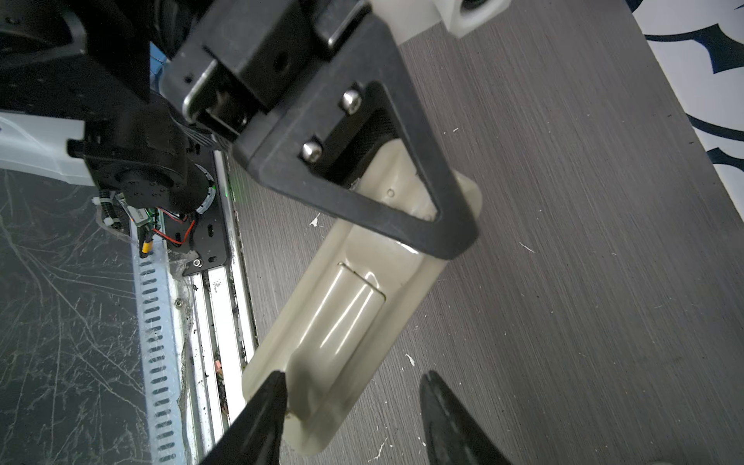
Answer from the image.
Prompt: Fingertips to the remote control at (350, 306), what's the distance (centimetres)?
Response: The gap between the jaw tips and the remote control at (350, 306) is about 2.6 cm.

